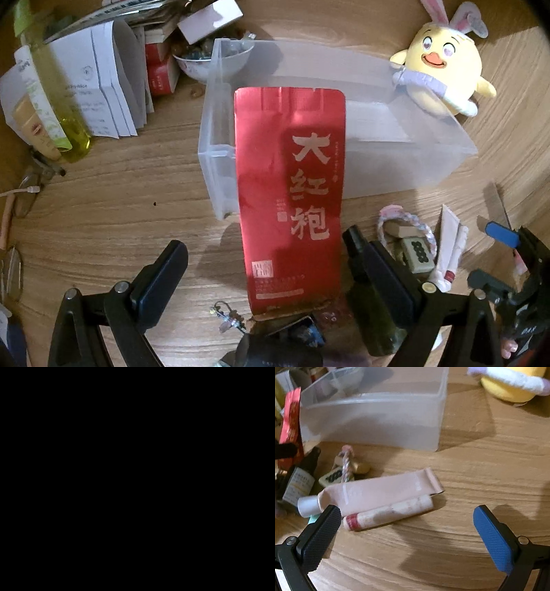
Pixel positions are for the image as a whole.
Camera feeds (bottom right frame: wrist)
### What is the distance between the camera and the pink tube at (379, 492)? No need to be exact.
6 inches

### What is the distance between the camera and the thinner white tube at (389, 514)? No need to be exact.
5 inches

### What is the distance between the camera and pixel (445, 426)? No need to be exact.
8 inches

